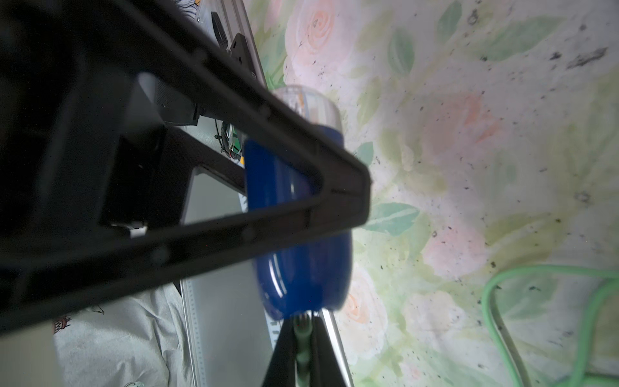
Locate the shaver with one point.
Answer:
[301, 268]

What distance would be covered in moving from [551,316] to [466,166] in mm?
88

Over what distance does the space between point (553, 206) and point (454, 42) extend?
0.111m

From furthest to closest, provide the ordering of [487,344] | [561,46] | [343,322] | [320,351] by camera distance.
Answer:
[343,322] → [487,344] → [561,46] → [320,351]

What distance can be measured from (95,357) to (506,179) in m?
0.913

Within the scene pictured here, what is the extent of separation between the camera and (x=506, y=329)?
13.1 cm

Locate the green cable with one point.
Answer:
[487,303]

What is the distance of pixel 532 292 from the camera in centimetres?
12.3

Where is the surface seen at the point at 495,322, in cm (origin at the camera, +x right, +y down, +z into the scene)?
(12.0, 7.0, 13.5)

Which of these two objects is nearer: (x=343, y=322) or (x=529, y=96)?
(x=529, y=96)

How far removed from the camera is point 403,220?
17.3 centimetres

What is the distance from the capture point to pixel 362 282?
20.3cm

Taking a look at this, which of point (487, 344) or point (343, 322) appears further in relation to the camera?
point (343, 322)

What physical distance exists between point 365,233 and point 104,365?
811 millimetres

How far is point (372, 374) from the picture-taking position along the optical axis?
19.9 centimetres

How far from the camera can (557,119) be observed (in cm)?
11.4

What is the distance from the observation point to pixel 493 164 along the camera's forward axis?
0.437 feet

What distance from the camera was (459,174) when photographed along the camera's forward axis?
5.75 inches

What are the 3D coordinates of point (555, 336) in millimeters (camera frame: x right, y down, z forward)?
(137, 68, 118)
